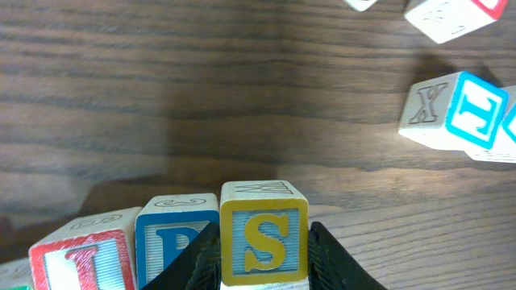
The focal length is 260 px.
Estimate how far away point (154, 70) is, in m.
0.120
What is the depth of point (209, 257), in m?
0.077
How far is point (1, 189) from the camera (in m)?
0.108
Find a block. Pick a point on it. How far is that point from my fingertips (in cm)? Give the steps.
Where the fingertips would meet: pixel (257, 238), depth ≈ 9.5 cm
Block: pixel (264, 205), depth ≈ 8.6 cm
Ahead = object depth − fingertip depth = 8.6 − 9.5 = -0.9 cm
Right of the fingertips ≈ 0.2 cm
Down from the fingertips ≈ -1.4 cm
Distance = √(ahead² + right² + down²) = √((-0.9)² + 0.2² + (-1.4)²) = 1.7 cm
